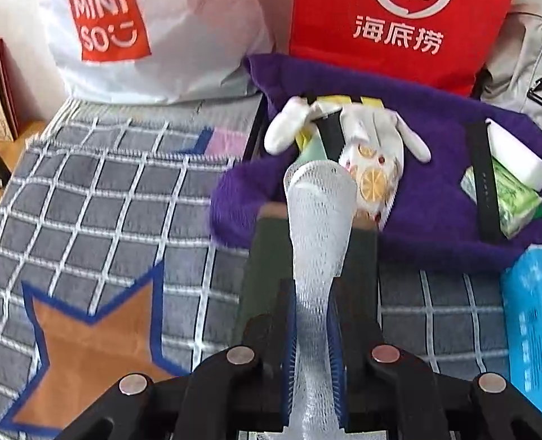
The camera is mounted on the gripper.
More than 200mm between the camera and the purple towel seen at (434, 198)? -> yes
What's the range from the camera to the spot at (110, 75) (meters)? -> About 0.301m.
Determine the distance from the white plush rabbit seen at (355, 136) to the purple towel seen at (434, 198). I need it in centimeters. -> They're about 10.3cm apart.
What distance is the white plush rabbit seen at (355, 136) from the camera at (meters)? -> 0.263m, roughly.
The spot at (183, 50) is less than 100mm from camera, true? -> no
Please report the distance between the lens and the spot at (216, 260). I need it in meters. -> 0.259m or so.
